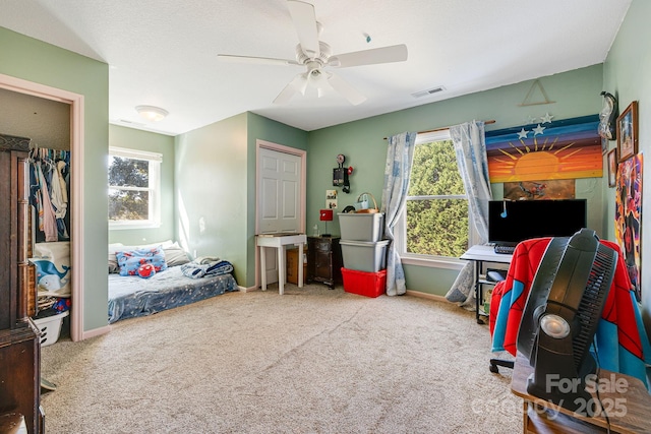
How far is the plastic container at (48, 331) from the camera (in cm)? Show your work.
Edges: (33, 322), (68, 313)
Actual size ≈ 29.8 cm
Size in the image = √((68 − 33)² + (322 − 313)²) = 36 px
Focal length ≈ 290 px
Distance = focal length × actual size ÷ size in the image = 290 × 29.8 ÷ 36 = 240.1 cm
